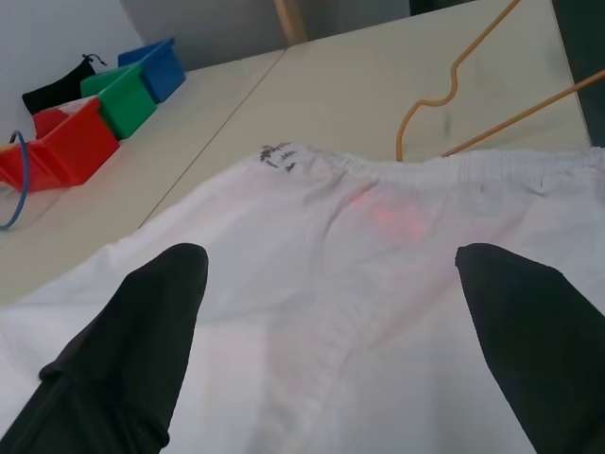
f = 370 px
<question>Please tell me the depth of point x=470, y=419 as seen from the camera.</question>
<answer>Approx. 6.1 inches.</answer>
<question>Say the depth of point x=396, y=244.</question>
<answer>Approx. 9.3 inches.</answer>
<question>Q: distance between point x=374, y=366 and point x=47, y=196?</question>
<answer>Approx. 21.8 inches.</answer>
